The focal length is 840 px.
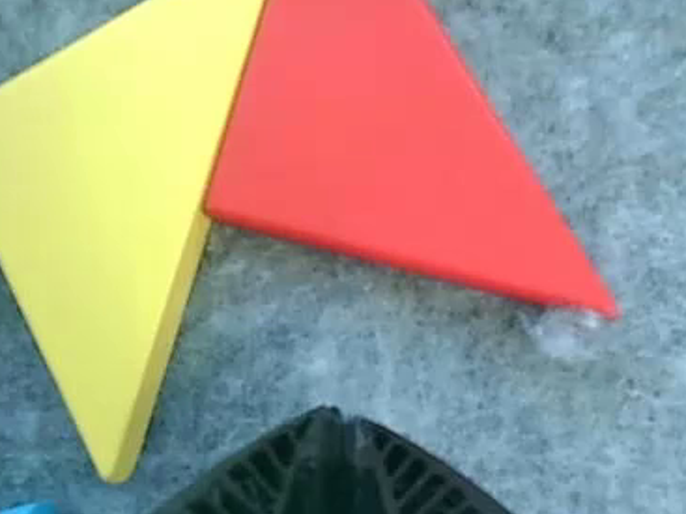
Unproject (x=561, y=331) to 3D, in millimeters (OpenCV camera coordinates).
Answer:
(36, 12, 135)

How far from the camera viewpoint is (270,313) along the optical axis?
0.14 metres

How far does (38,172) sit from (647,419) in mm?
107

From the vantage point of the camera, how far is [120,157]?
0.14m

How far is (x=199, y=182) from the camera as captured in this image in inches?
5.49

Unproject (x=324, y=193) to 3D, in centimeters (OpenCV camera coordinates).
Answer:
(-0.3, -1.0, 13.6)

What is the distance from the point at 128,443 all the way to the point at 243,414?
0.73 inches

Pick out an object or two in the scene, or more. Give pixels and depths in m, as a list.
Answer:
- yellow triangle (98, 210): 0.141 m
- red triangle (367, 135): 0.137 m

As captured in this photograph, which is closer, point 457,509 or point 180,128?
point 457,509

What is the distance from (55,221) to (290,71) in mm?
46

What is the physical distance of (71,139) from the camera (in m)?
0.14

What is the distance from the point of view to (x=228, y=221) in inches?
5.47

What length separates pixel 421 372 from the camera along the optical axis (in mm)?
137

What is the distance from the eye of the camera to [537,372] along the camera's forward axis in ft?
0.44

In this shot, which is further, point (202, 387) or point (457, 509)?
point (202, 387)

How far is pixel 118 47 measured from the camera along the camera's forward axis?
5.74 inches
